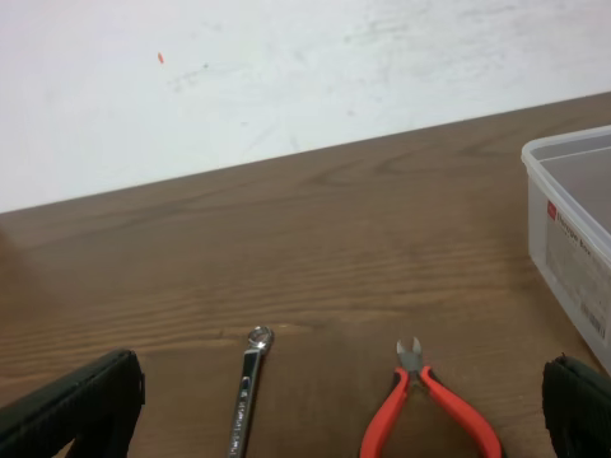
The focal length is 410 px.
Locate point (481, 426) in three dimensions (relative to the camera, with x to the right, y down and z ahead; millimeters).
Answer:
(98, 110, 219)

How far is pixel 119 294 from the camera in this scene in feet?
1.436

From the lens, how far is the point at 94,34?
1.821ft

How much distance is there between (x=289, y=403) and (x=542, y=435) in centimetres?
15.7

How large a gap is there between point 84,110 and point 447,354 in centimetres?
58.2

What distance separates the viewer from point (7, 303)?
0.473 meters

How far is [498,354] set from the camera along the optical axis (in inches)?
10.64

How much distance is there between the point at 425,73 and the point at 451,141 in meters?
0.104

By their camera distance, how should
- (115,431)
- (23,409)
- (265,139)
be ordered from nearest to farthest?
(23,409), (115,431), (265,139)

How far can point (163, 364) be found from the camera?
0.342 metres

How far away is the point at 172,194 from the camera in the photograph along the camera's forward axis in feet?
2.007

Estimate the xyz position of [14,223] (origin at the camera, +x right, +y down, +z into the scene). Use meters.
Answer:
(-0.431, -0.009, 0.653)

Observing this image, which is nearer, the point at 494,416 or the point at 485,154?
the point at 494,416

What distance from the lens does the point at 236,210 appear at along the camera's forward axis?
52.8cm

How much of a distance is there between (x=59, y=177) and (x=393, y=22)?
545 millimetres

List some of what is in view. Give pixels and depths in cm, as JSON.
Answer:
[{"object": "wrench", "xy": [247, 388], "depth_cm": 29.9}, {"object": "red pliers", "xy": [460, 409], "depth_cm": 23.3}]

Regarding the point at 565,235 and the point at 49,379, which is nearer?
the point at 565,235

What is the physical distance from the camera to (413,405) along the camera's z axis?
0.844 ft
